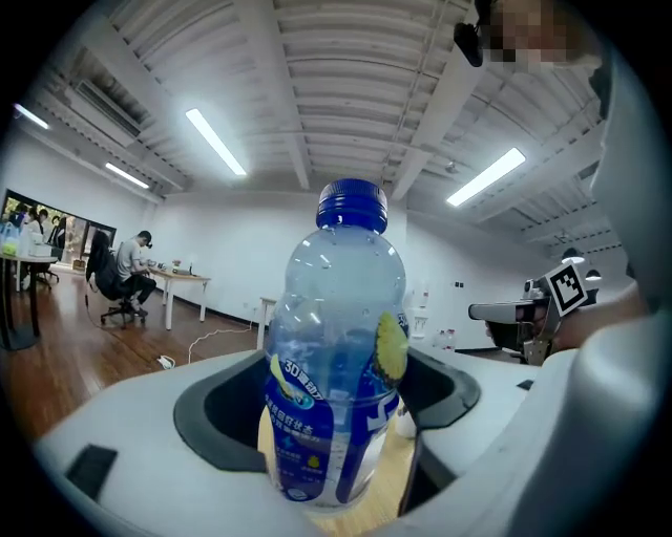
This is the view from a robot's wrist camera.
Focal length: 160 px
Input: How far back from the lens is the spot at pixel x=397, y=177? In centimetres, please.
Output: That's 227.6 cm.
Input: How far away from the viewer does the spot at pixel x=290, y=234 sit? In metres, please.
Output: That's 2.731 m.
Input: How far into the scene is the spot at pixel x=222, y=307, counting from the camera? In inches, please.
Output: The camera is 104.2 in from the spot at pixel x=222, y=307.
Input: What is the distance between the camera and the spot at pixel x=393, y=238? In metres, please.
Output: It's 2.532 m away.
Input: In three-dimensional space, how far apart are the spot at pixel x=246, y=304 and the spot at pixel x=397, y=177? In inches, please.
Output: Approximately 133.2 in.
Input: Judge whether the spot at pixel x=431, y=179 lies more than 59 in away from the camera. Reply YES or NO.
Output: YES.
